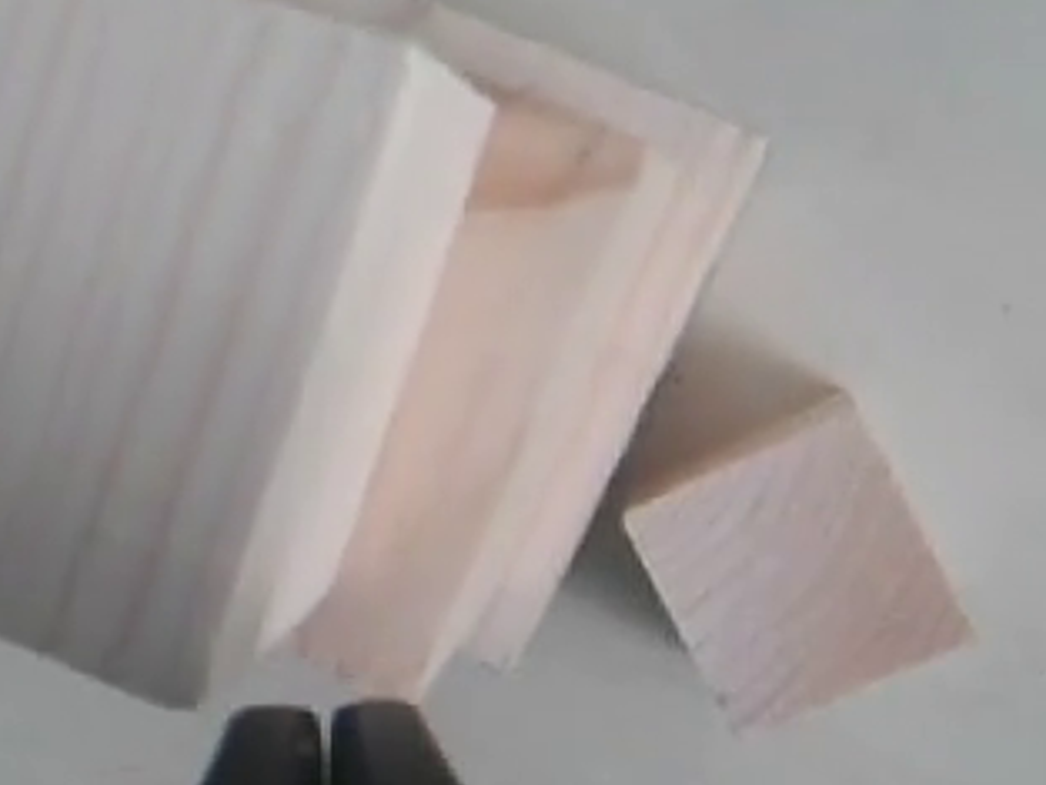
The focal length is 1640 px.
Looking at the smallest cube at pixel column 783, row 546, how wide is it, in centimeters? 3.8
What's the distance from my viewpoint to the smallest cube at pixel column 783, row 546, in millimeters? 247
